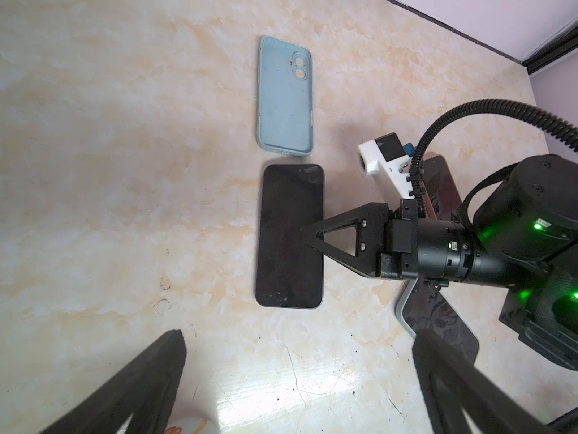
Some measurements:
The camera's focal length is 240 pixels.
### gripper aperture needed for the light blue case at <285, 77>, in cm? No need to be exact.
7

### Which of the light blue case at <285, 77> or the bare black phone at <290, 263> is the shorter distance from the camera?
bare black phone

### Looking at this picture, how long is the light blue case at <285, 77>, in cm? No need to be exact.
15

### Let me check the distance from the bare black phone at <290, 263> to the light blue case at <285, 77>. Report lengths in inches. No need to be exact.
9

